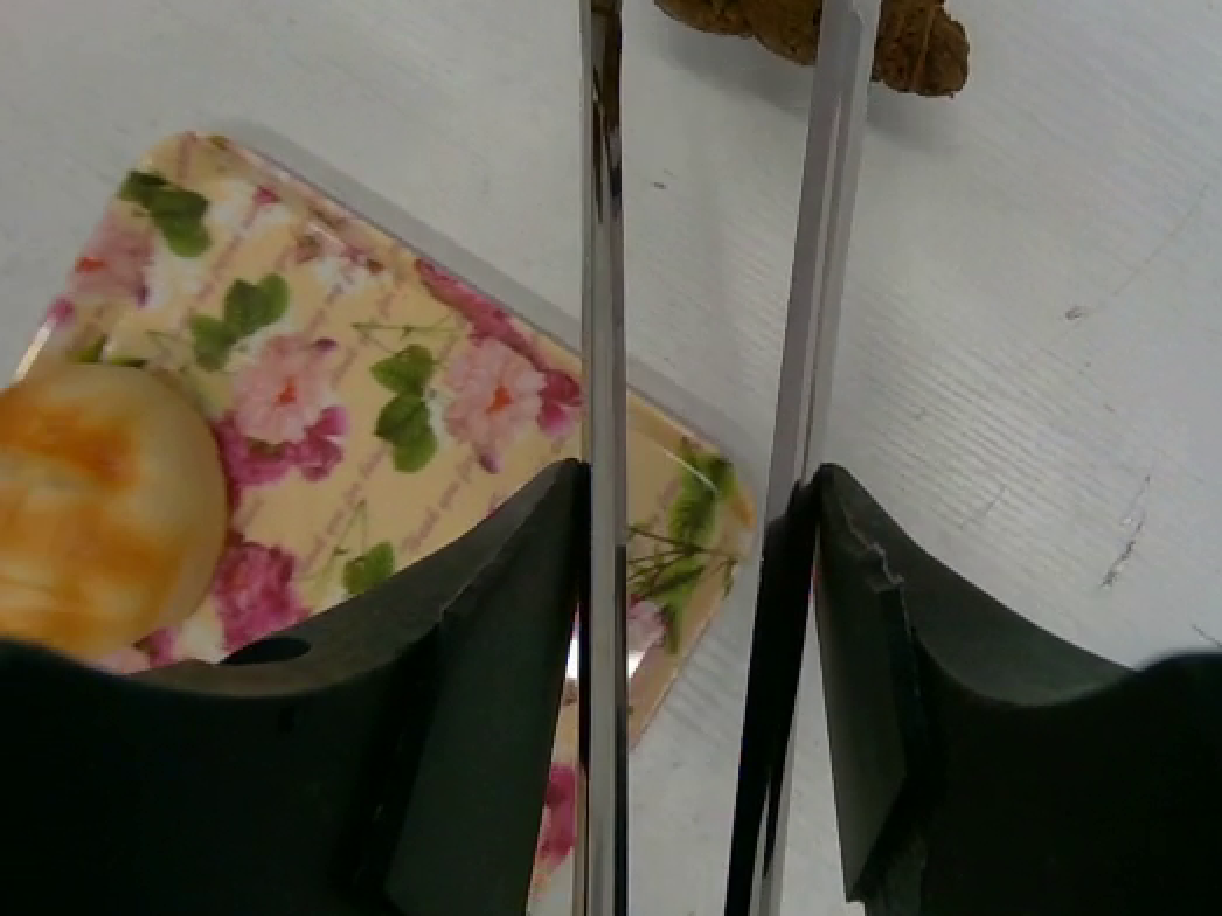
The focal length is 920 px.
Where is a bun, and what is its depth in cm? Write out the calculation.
Pixel: (85, 496)
Edges: (110, 363), (110, 655)
Size in pixels = 655 - 363 = 292 px
Physical size ≈ 8.0 cm
Distance from the camera = focal length * physical size / size in pixels = 920 * 8.0 / 292 = 25.2 cm
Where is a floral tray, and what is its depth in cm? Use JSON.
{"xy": [412, 370], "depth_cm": 27.0}
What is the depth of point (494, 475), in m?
0.267
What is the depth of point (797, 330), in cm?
26.3
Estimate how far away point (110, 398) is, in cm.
24.5
